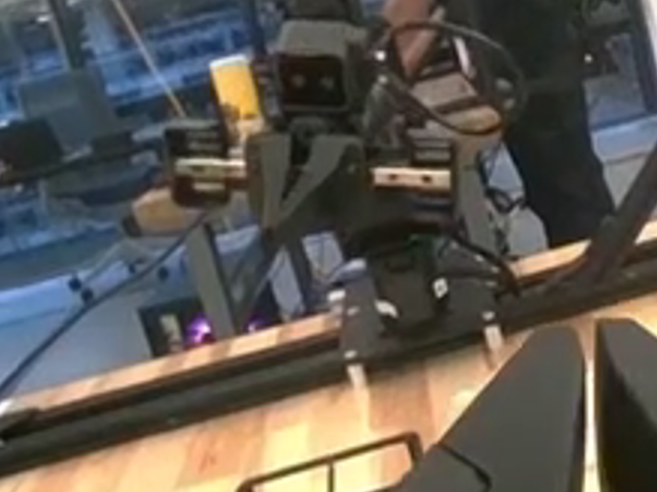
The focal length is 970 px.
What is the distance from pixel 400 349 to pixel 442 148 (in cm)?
20.9

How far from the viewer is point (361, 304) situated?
0.790 meters

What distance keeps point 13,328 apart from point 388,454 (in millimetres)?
4289

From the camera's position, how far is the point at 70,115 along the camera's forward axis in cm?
446.0

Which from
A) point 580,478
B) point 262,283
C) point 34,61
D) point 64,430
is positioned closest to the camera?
point 580,478

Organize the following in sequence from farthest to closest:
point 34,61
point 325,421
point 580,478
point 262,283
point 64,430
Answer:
point 34,61, point 262,283, point 64,430, point 325,421, point 580,478

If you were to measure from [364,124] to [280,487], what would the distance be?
0.751ft

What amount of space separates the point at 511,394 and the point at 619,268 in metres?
0.707

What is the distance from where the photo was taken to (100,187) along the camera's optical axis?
445.0cm

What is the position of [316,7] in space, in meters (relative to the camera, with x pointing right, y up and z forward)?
(-0.006, 0.155, 0.634)

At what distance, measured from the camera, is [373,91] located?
0.605 meters

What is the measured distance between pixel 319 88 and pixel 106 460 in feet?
1.108

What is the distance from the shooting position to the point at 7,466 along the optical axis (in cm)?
79.8

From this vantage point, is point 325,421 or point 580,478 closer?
point 580,478

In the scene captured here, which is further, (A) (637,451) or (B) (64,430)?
(B) (64,430)

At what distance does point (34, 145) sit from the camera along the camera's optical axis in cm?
430.9

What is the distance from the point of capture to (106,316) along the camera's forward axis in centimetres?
424.3

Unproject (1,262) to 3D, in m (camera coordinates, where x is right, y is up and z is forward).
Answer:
(-1.390, -0.060, 4.553)

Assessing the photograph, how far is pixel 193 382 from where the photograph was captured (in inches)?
32.48

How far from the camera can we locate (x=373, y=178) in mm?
605

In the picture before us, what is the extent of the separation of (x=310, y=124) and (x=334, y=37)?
55 millimetres

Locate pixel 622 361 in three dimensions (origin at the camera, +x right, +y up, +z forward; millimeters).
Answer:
(28, -11, 89)

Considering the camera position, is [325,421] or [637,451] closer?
[637,451]
